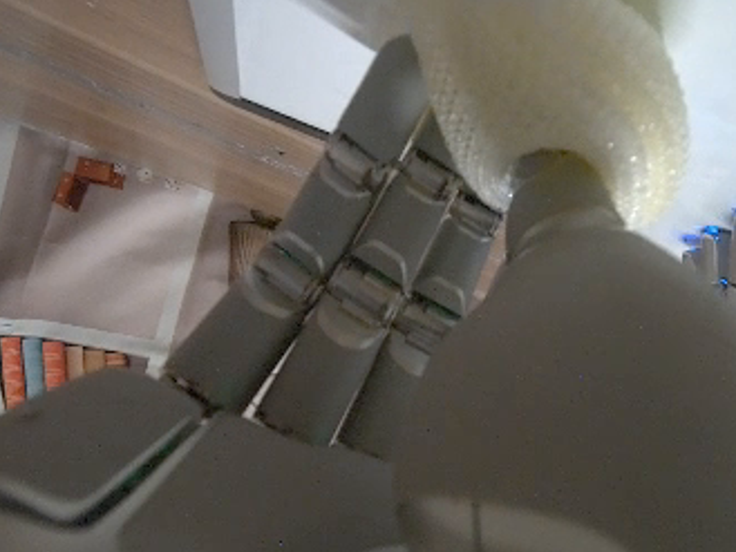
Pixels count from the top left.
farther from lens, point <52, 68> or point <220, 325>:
Point <52, 68>
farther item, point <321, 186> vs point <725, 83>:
Point <725, 83>
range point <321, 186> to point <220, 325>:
3.4cm
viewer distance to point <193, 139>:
39.7cm
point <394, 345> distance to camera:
10.4cm
